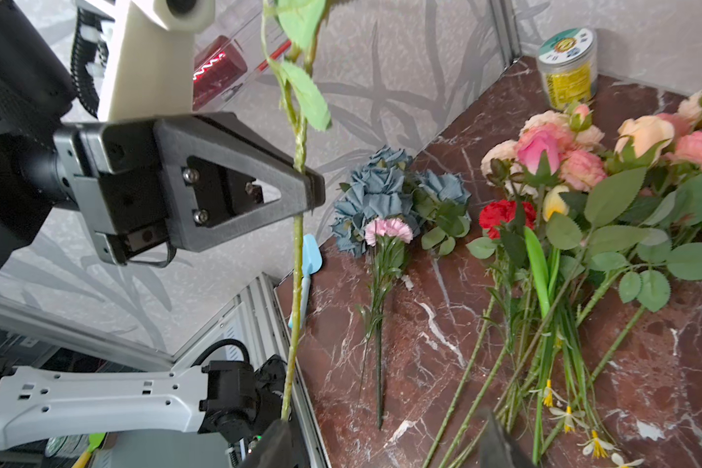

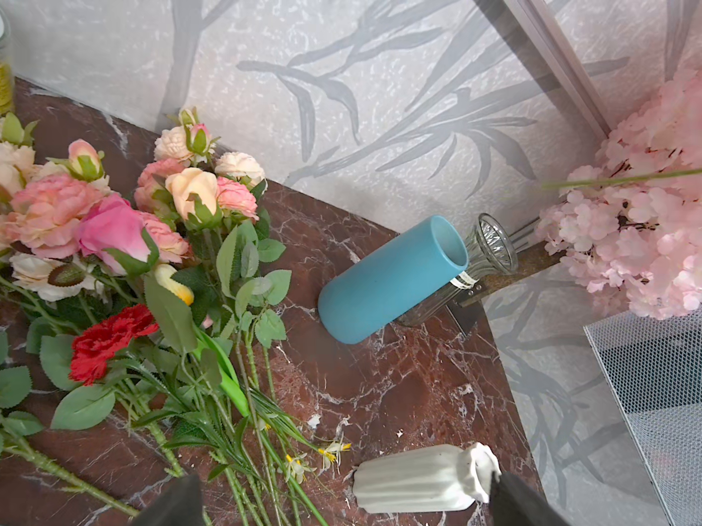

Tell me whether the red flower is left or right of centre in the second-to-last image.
right
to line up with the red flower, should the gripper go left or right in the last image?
left
